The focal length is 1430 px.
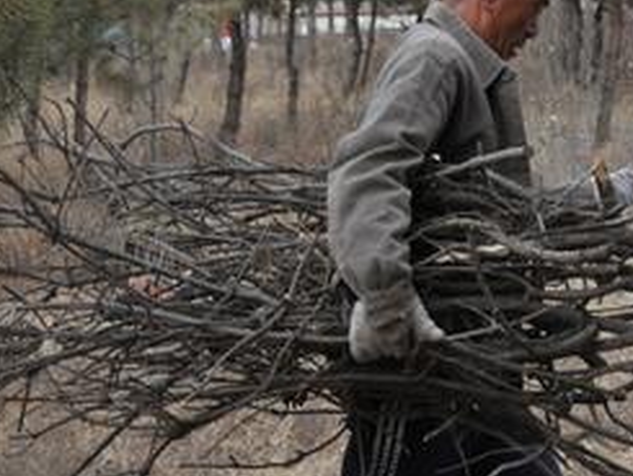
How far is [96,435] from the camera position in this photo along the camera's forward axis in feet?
16.7

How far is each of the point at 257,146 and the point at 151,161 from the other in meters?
10.6

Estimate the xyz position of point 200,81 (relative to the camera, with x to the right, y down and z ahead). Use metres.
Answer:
(-1.85, -2.48, 22.61)

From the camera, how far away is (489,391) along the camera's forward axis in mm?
2467

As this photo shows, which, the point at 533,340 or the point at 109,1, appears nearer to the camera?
the point at 533,340

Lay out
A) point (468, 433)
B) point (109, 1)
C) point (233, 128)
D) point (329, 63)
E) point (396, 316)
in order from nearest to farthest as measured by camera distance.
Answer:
point (396, 316) < point (468, 433) < point (109, 1) < point (233, 128) < point (329, 63)

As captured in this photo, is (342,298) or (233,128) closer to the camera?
(342,298)

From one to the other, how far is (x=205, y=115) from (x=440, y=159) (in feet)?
49.6

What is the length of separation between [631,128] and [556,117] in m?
1.79

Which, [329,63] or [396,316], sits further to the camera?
[329,63]

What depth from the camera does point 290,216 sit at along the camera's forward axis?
3077 mm

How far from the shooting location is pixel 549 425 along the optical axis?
2.58m

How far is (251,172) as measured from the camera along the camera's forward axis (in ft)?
9.53

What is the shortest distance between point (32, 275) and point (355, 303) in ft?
2.33

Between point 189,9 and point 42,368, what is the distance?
9059 mm

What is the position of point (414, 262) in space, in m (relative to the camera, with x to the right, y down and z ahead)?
(0.17, 0.04, 2.54)

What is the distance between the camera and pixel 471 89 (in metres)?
2.61

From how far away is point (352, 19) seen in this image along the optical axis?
17065mm

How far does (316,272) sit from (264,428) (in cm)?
284

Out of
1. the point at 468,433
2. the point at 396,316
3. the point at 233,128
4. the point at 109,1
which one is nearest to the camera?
the point at 396,316

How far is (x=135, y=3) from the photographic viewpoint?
5.90 metres

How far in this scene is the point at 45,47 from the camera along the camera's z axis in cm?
476

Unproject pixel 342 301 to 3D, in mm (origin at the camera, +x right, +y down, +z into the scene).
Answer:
(45, 112, 2523)
